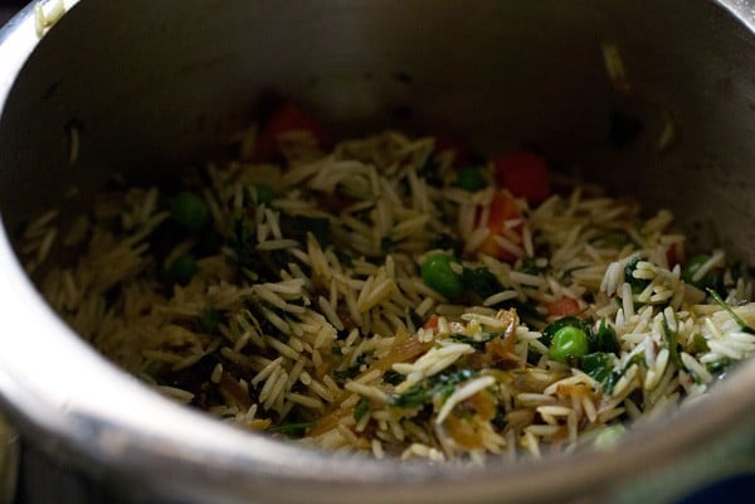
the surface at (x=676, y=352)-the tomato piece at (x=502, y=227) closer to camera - the surface at (x=676, y=352)
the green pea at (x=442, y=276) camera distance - 0.312 metres
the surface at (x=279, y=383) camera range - 0.291 metres
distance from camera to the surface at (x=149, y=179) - 0.335 metres
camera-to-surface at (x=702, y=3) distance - 0.309 metres
